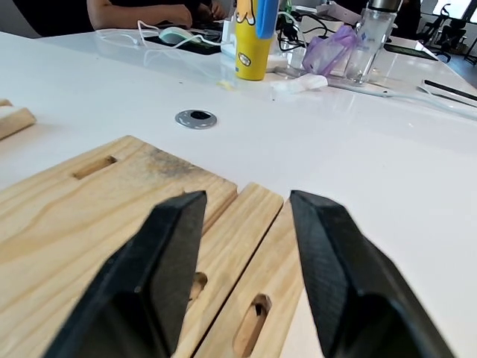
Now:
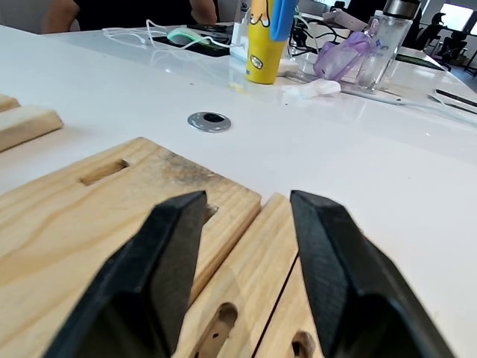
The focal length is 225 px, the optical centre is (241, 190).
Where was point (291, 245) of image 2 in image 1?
[259, 226]
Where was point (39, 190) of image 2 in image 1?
[37, 184]
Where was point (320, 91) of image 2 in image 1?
[307, 86]
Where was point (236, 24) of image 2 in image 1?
[226, 22]
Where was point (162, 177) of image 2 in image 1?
[147, 170]
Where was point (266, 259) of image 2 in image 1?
[236, 238]
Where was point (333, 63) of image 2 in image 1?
[320, 57]
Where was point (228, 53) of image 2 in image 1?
[219, 50]
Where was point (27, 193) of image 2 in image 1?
[27, 187]
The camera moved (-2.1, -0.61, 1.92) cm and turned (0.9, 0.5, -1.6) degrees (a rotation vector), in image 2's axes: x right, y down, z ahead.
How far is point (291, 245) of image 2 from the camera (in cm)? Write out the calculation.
Same point in image 1: (259, 226)
Lens distortion: small
Corrected for the turn = (259, 226) rotated by (-0.9, -0.5, 1.6) degrees = (256, 230)
Disparity in x = 256 − 291 = -35 px
Pixels from centre = 256 − 241 = 15 px
Depth = (focal length × move right − pixels from centre × move ahead) ÷ disparity = (225 × (-2.1) − 15 × 1.92) ÷ (-35) = (-472.5 − 28.8) ÷ (-35) = -501.3 ÷ (-35) = 14.3 cm
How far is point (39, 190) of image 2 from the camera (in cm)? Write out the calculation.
Same point in image 1: (37, 184)
Lens distortion: small
Corrected for the turn = (37, 184) rotated by (-0.9, -0.5, 1.6) degrees = (34, 182)
Disparity in y = 182 − 190 = -8 px, too small to triangulate
Depth ≈ 14.6 cm
